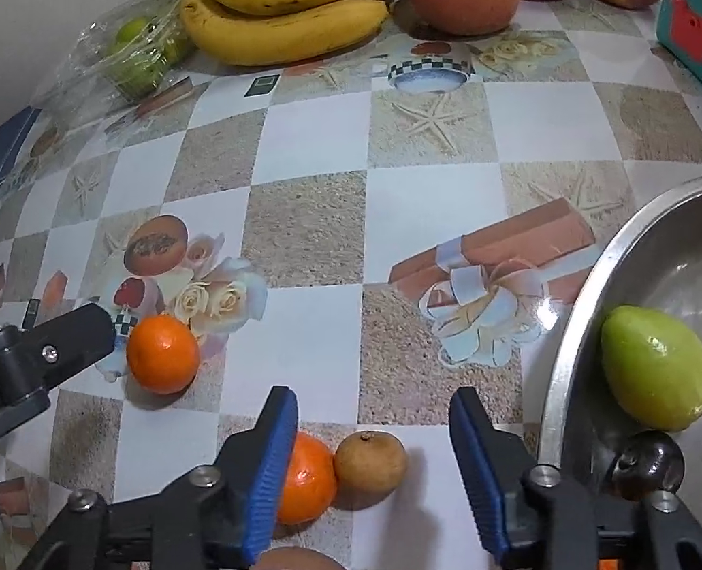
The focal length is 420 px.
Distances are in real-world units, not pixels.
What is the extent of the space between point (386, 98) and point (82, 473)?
28.7 centimetres

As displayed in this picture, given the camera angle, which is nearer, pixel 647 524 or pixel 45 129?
pixel 647 524

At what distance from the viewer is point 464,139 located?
0.204 m

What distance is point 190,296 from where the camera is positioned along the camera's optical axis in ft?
0.703

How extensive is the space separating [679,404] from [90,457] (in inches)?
11.28

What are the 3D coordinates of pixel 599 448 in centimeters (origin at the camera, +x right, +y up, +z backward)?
(9.6, -6.3, -13.2)

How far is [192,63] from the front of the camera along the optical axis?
320 mm

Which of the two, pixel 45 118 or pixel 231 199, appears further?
pixel 45 118

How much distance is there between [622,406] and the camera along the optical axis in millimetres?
125

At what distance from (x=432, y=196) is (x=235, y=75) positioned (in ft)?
0.648

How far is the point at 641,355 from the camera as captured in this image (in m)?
0.116

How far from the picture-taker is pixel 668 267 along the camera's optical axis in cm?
14.1

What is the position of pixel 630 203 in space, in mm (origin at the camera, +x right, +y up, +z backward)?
(135, 40, -167)

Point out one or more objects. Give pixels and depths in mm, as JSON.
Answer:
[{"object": "small brown fruit", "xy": [371, 468], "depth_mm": 137}, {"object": "glossy checkered table", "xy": [425, 204], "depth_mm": 195}, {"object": "green fruit", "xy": [658, 377], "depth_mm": 112}]

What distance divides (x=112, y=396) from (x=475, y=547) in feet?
0.662

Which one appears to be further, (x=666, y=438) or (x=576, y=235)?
(x=576, y=235)

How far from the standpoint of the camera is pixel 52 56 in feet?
1.286

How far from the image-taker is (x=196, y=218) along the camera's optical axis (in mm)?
234
